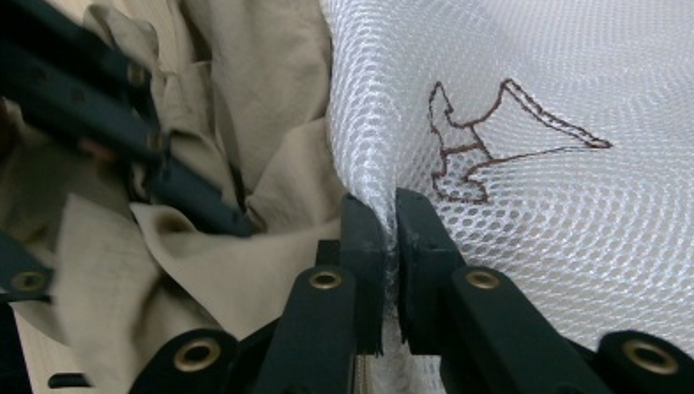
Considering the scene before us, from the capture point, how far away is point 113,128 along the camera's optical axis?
12.6 centimetres

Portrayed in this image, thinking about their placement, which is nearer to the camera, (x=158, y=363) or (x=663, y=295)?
(x=158, y=363)

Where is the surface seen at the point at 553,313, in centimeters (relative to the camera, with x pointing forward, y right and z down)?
(11.3, 6.1, 3.4)

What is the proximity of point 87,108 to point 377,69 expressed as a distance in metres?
0.093

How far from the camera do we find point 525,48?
0.235 meters

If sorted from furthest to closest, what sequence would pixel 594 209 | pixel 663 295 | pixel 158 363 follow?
pixel 594 209 → pixel 663 295 → pixel 158 363

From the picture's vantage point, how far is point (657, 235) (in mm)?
114

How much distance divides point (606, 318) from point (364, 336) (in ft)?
0.254

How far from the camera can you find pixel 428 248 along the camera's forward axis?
7.6 centimetres

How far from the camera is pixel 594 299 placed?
0.359ft

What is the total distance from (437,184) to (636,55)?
19.2cm

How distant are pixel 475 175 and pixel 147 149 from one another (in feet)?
0.392

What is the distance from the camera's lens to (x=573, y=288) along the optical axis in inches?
4.34

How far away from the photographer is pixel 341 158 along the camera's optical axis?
0.356 feet

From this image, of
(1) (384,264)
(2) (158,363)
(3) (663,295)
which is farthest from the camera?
(3) (663,295)

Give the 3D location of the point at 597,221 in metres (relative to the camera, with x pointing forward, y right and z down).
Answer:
(0.121, 0.080, 0.008)

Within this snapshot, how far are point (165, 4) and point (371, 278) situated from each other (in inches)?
12.29

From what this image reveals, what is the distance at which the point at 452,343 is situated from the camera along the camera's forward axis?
0.242ft

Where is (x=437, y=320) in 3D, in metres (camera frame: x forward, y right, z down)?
(0.079, 0.018, 0.025)

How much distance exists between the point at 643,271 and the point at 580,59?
0.566 ft

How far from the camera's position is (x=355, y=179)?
0.099 meters

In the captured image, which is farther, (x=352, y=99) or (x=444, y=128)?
(x=444, y=128)

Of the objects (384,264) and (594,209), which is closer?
(384,264)
